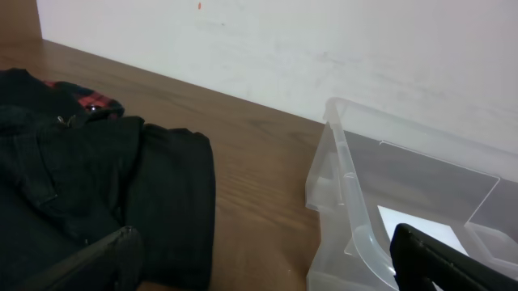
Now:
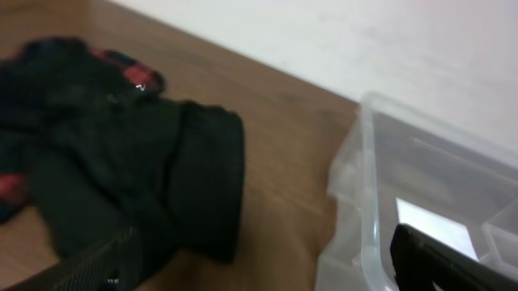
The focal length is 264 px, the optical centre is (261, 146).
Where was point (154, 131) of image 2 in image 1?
[109, 145]
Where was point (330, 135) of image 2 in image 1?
[301, 153]
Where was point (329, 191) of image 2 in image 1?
[308, 204]
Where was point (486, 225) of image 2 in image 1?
[468, 224]
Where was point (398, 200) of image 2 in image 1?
[380, 207]
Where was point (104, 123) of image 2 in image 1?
[48, 138]
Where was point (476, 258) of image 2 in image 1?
[467, 256]
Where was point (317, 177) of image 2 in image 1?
[294, 192]
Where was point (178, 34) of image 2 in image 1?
[139, 72]
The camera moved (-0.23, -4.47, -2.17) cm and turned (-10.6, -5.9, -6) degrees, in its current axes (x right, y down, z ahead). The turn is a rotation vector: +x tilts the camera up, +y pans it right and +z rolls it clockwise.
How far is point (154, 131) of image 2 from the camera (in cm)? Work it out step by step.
Same point in image 1: (109, 145)
Lens distortion: small
Without the rotation = (109, 145) rotated by (10.6, 5.9, 6) degrees = (144, 83)
Shift in y = 83 - 131 = -48 px
Pixels from centre = 83 - 146 = -63 px
Depth = (focal length · move down - pixels from centre · move ahead) / shift = (264 · (-4.47) - (-63) · (-2.17)) / (-48) = (-1180.08 - 136.71) / (-48) = -1316.79 / (-48) = 27.4 cm
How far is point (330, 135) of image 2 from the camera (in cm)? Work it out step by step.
Same point in image 1: (301, 153)
Lens distortion: small
Without the rotation = (301, 153) rotated by (10.6, 5.9, 6) degrees = (332, 109)
Shift in y = 109 - 135 = -26 px
Pixels from centre = 109 - 146 = -37 px
Depth = (focal length · move down - pixels from centre · move ahead) / shift = (264 · (-4.47) - (-37) · (-2.17)) / (-26) = (-1180.08 - 80.29) / (-26) = -1260.37 / (-26) = 48.5 cm
